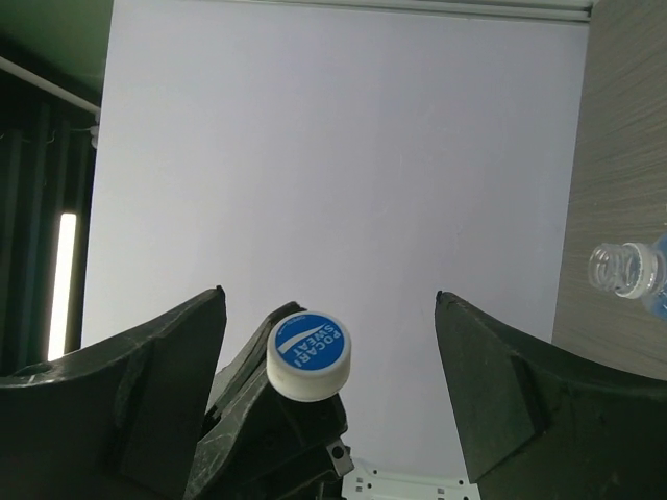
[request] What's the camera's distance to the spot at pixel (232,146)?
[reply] Around 83.0 cm
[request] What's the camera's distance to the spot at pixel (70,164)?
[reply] Around 221.0 cm
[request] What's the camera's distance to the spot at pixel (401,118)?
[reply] Around 79.8 cm
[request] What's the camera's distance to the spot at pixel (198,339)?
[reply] Around 12.0 cm
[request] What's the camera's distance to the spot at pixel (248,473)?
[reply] Around 19.1 cm
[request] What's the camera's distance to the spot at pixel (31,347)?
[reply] Around 213.8 cm
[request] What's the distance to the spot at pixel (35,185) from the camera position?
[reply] Around 209.3 cm
